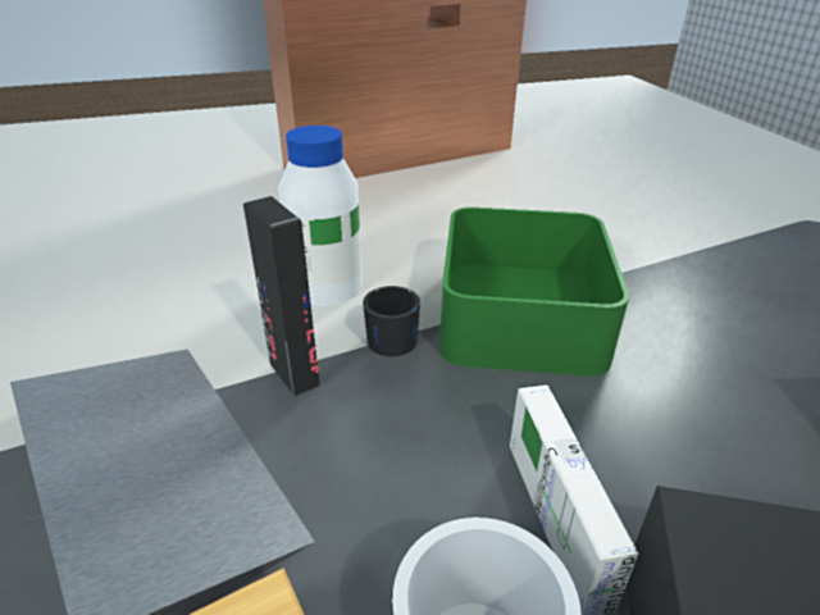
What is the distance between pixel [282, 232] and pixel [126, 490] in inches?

4.6

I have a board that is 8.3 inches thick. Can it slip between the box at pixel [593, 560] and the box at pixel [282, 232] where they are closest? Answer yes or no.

no

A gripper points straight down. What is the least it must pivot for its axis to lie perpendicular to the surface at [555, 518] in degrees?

90

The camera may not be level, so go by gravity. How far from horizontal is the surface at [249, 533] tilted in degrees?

13

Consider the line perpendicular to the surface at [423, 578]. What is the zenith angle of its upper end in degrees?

84

